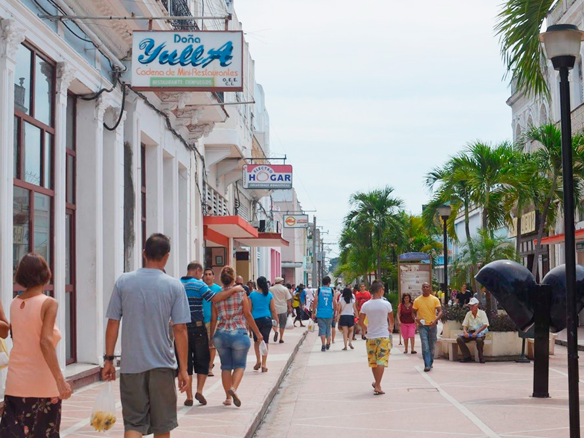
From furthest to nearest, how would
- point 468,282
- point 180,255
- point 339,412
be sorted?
point 468,282 → point 180,255 → point 339,412

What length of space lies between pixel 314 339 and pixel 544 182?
9.04 m

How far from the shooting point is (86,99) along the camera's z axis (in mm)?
13889

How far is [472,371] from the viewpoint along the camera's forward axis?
16.3 meters

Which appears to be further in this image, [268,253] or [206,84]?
[268,253]

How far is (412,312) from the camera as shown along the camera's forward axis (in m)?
19.2

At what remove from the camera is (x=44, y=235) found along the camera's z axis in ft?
39.9

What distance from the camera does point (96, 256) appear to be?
45.3 ft

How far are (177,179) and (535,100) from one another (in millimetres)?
12320

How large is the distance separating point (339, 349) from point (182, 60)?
40.5 ft

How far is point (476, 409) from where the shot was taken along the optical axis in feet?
36.8

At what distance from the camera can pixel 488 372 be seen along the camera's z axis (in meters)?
16.0

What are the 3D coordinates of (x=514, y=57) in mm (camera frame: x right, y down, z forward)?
(2517, -1832, 9735)

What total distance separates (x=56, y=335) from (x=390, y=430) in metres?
5.04

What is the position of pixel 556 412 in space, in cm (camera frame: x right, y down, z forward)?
(332, 242, 1076)

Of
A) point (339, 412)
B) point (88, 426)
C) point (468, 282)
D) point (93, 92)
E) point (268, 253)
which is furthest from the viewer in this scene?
point (268, 253)

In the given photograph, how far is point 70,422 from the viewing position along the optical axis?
9.33 metres

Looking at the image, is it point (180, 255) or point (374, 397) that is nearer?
point (374, 397)

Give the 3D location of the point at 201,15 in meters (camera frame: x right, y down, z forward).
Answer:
(-2.49, -5.58, 23.55)

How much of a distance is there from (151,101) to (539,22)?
9.81 meters

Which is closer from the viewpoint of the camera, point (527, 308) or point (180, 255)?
point (527, 308)

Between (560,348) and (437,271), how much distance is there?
46.2 metres

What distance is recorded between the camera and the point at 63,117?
1264cm
